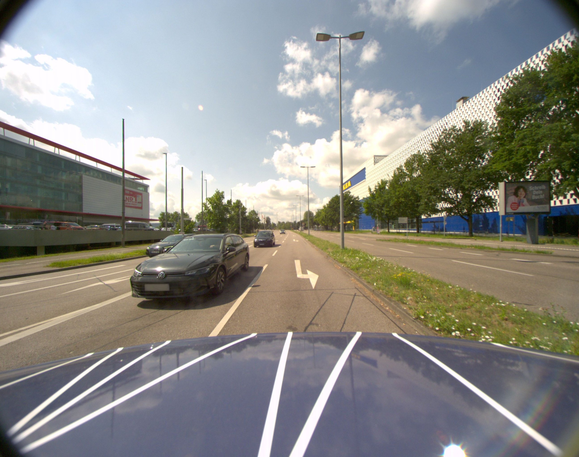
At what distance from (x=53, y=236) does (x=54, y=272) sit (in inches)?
481

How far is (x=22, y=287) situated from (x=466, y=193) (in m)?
40.2

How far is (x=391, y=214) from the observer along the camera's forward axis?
4649cm

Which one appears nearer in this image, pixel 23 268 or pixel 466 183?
pixel 23 268

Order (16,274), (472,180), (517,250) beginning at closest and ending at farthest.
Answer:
(16,274) → (517,250) → (472,180)

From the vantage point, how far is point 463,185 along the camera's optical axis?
26.4 m

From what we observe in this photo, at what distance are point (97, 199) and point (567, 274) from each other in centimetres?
11013

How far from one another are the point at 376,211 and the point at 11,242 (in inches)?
2236

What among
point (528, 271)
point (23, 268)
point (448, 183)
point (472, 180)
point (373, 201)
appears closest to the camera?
point (528, 271)

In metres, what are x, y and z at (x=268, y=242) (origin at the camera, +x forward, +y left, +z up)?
(17.72, 1.91, -1.07)

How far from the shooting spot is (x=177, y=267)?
15.1 feet

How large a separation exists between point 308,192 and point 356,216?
46.7 meters

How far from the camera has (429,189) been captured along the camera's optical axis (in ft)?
99.5

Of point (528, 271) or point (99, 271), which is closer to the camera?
point (528, 271)

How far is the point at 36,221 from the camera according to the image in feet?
173

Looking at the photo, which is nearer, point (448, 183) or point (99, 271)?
point (99, 271)

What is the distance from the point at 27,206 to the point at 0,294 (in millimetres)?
75483

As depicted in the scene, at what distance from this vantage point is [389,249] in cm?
1611

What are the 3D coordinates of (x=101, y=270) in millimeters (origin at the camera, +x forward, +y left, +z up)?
(9602, 8938, -1888)

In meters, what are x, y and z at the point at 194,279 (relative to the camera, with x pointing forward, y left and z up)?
(4.19, 1.99, -1.01)

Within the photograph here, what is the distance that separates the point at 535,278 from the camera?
21.7 ft

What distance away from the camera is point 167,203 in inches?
1317

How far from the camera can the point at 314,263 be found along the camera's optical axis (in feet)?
32.4
